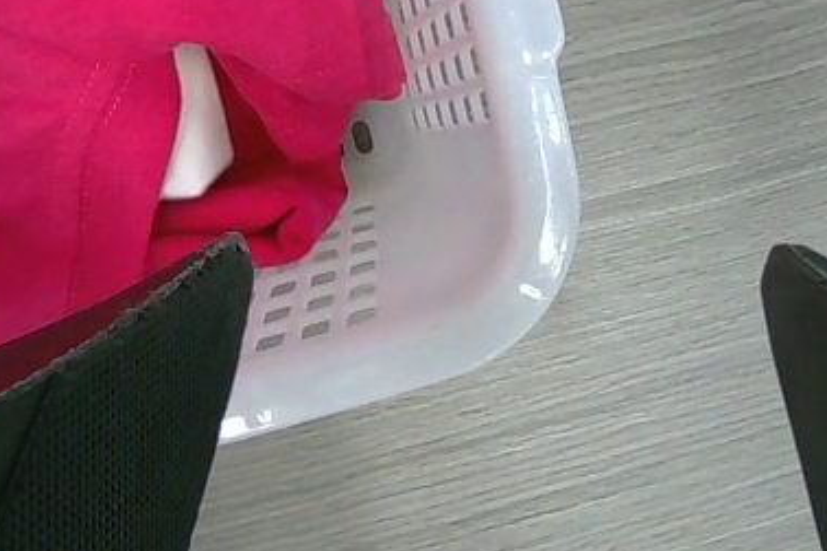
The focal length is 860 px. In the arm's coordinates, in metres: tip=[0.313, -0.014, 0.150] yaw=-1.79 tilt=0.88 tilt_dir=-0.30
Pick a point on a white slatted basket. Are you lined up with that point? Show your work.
White slatted basket: pixel (491, 125)
Going straight down, the gripper lands at: (501, 237)
Gap right in the picture ≈ -0.001 m
Gap up in the picture ≈ 0.023 m
Picture right, in the arm's axes = (cos(yaw), sin(yaw)) = (cos(-1.79), sin(-1.79)) = (-0.217, -0.976)
Picture up, in the arm's axes = (-sin(yaw), cos(yaw)) = (0.976, -0.217)
Move = gap right * picture right + gap up * picture up = -0.001 * (-0.217, -0.976) + 0.023 * (0.976, -0.217) = (0.023, -0.004) m
Target = tip + move = (0.313, -0.014) + (0.023, -0.004) = (0.336, -0.018) m
Length of the move = sqrt(0.023^2 + (-0.004)^2) = 0.023 m
Lined up (within 0.02 m)? 0.023 >= 0.02, so no
